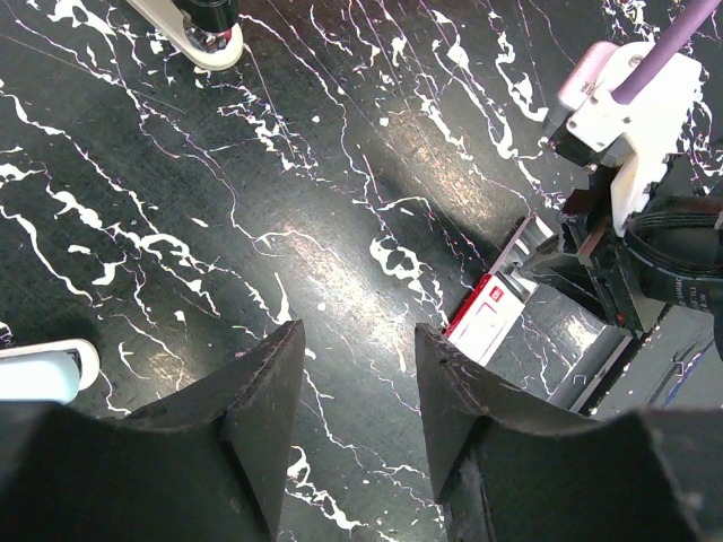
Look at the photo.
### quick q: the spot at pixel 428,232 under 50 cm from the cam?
Yes.

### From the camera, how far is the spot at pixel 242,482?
The spot at pixel 242,482 sits about 7.7 cm away.

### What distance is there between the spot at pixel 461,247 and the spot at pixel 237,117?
I get 18.2 cm.

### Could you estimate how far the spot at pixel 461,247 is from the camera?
It's 33.4 cm away.

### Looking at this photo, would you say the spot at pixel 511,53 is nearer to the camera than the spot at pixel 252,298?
No.

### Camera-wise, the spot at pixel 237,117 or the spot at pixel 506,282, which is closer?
The spot at pixel 237,117 is nearer the lens.

